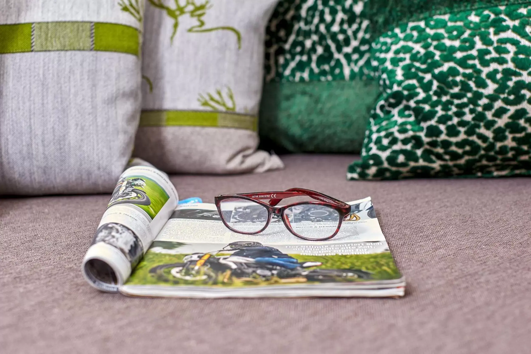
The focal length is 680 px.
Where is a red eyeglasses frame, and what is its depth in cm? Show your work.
Location: (282, 210)
Opposite edges: (214, 201), (350, 209)
Size in the image = sqrt((350 - 214)^2 + (209 - 201)^2) = 136 px
True size: about 14.3 cm
Depth = focal length * true size / size in the image = 680 * 14.3 / 136 = 71.5 cm
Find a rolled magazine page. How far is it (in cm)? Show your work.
Location: (128, 225)
Opposite edges: (96, 287), (158, 170)
Size in the image = sqrt((158 - 96)^2 + (287 - 170)^2) = 132 px
True size: about 12.7 cm
Depth = focal length * true size / size in the image = 680 * 12.7 / 132 = 65.4 cm
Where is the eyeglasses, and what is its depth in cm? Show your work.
Location: (290, 214)
Opposite edges: (218, 209), (347, 216)
Size in the image = sqrt((347 - 218)^2 + (216 - 209)^2) = 129 px
True size: about 13.8 cm
Depth = focal length * true size / size in the image = 680 * 13.8 / 129 = 72.7 cm
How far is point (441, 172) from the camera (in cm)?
94.3
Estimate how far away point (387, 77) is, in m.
0.96
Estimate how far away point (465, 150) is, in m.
0.92
